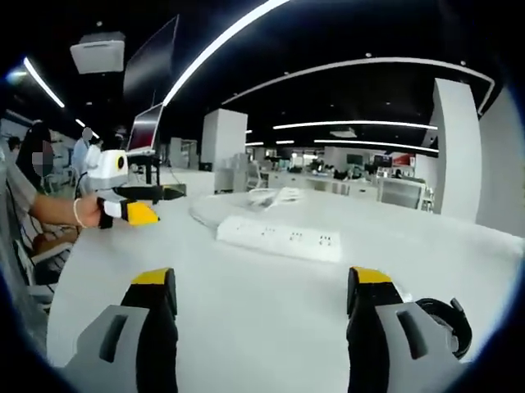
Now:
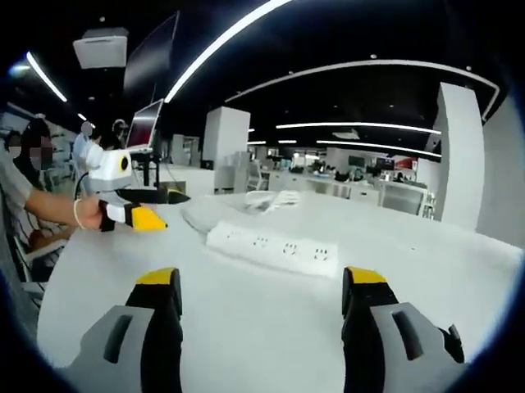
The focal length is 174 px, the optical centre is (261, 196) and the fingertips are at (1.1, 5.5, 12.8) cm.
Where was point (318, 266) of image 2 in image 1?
[323, 252]
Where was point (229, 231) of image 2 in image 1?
[238, 223]
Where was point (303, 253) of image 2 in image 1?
[309, 240]
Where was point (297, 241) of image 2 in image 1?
[302, 230]
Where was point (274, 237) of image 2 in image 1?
[281, 227]
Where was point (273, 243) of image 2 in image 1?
[280, 233]
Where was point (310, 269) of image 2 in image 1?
[315, 255]
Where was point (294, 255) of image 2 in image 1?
[300, 242]
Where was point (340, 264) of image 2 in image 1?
[343, 252]
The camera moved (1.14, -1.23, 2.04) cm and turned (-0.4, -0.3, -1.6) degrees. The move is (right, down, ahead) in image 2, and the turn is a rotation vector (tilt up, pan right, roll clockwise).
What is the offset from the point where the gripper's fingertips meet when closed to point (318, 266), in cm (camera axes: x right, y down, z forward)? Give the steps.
In image 1: (323, 252)
Lens distortion: too large to triangulate
Estimated depth: about 20.8 cm
Right of the camera: about 7.6 cm
Down from the camera: about 9.3 cm
From the fingertips = (right, down, depth) - fingertips = (7.6, 9.3, 20.8) - (1.1, 5.5, 12.8) = (6.5, 3.8, 8.0) cm
Between the fingers? no
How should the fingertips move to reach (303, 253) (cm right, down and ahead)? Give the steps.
In image 1: (309, 240)
Lens distortion: small
With the camera's turn undone = (309, 240) rotated by (0.4, 0.3, 1.6) degrees = (309, 240)
Shift in y = 240 - 253 = -13 px
Pixels from centre = 240 - 196 = 44 px
Depth = (focal length * move down - pixels from centre * move ahead) / shift = (174 * (-1.23) - 44 * 2.04) / (-13) = (-214.02 - 89.76) / (-13) = -303.78 / (-13) = 23.4 cm
Right of the camera: about 6.1 cm
Down from the camera: about 8.2 cm
From the fingertips = (right, down, depth) - fingertips = (6.1, 8.2, 23.4) - (1.1, 5.5, 12.8) = (5.0, 2.7, 10.6) cm
Between the fingers? no
